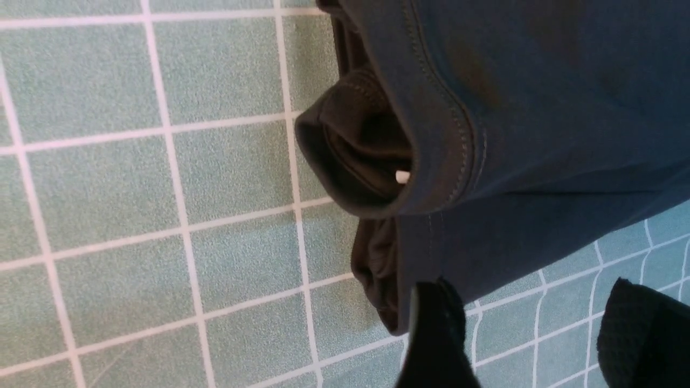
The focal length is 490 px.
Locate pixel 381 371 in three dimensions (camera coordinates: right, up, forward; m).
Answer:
(0.018, -0.089, 0.253)

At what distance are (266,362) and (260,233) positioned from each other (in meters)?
0.062

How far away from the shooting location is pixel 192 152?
0.194m

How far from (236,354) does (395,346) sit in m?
0.084

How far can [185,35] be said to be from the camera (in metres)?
0.186

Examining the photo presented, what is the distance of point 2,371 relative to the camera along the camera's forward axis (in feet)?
0.588

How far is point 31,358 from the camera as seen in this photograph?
0.183 metres

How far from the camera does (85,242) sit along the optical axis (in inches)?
7.24

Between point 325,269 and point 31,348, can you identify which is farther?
point 325,269

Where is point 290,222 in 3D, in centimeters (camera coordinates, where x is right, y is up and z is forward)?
(-2.5, -1.0, 21.7)

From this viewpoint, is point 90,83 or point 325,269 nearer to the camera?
point 90,83

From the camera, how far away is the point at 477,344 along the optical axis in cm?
27.9

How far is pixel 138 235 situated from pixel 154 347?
48 mm

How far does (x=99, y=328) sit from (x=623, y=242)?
0.304 m

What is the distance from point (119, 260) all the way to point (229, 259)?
43 mm

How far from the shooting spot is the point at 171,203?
0.194 m

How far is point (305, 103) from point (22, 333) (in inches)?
5.51

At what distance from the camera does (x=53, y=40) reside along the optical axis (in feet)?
0.552

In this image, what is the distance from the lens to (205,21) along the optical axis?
188 mm

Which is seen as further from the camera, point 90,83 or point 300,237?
point 300,237

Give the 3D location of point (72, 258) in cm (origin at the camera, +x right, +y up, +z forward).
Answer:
(-10.2, -2.2, 18.3)
